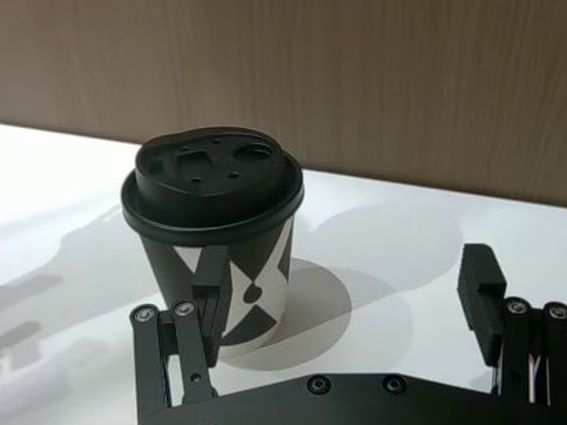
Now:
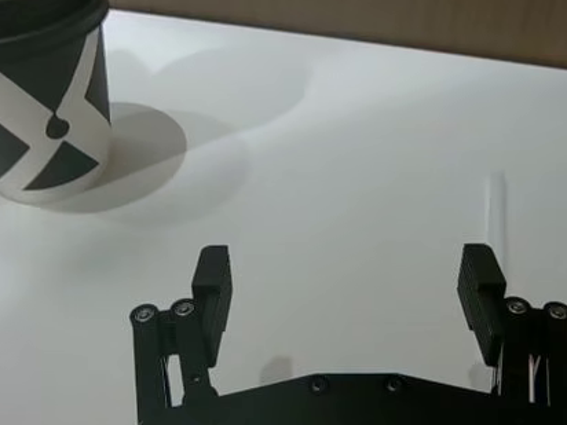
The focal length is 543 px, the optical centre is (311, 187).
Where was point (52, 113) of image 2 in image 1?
[251, 282]
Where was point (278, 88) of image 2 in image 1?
[434, 248]
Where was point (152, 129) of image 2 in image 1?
[318, 286]
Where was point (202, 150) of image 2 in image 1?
[366, 311]
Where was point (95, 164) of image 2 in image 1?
[274, 323]
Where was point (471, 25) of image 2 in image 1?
out of view
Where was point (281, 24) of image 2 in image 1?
[432, 181]
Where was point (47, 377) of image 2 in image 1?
out of view
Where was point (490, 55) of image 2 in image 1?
out of view
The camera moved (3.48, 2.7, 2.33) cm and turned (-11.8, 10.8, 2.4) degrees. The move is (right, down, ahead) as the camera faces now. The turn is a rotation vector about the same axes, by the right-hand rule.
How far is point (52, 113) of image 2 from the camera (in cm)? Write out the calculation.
In image 1: (251, 282)
Lens distortion: small
Without the rotation = (251, 282) rotated by (11.8, -10.8, -2.4) degrees = (147, 175)
Shift in x = 147 − 52 = 95 px
Pixels from centre = 147 − 311 = -164 px
Depth = (focal length × move right − pixels from centre × move ahead) ÷ shift = (543 × 3.48 − (-164) × 2.33) ÷ 95 = (1889.64 − (-382.12)) ÷ 95 = 2271.76 ÷ 95 = 23.9 cm
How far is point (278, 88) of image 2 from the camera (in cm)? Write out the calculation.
In image 1: (434, 248)
Lens distortion: small
Without the rotation = (434, 248) rotated by (11.8, -10.8, -2.4) degrees = (329, 132)
Shift in x = 329 − 278 = 51 px
Pixels from centre = 329 − 311 = 18 px
Depth = (focal length × move right − pixels from centre × move ahead) ÷ shift = (543 × 3.48 − 18 × 2.33) ÷ 51 = (1889.64 − 41.94) ÷ 51 = 1847.7 ÷ 51 = 36.2 cm
